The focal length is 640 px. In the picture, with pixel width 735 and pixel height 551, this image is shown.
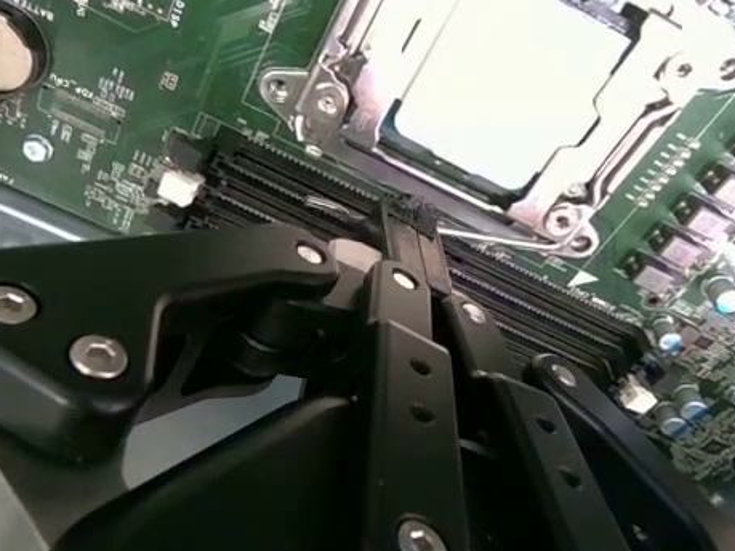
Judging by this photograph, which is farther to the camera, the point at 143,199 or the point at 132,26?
the point at 143,199

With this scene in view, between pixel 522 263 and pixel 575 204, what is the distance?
1.00 inches

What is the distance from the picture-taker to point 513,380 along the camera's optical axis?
111mm

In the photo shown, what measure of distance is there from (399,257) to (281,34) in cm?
6.5

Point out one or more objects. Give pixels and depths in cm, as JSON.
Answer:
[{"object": "cpu cover", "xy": [356, 15], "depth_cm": 14.4}]

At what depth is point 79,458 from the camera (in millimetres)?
68

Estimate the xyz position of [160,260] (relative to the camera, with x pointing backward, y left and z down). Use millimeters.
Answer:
(-90, 30, -2)

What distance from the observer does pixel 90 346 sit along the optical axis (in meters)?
0.071

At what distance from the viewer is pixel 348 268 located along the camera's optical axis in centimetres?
12.4

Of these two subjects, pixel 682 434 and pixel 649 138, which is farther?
pixel 682 434

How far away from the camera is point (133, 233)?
7.43 inches

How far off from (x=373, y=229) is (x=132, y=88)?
0.074 m

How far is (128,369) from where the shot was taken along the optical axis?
0.071m

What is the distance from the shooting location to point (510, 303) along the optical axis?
192 mm

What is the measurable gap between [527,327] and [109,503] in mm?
154

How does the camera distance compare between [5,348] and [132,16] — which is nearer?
[5,348]

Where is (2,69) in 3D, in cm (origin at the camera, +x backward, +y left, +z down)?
(-15.3, 9.1, -5.1)

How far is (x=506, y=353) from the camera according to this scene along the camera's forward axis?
11.8 centimetres
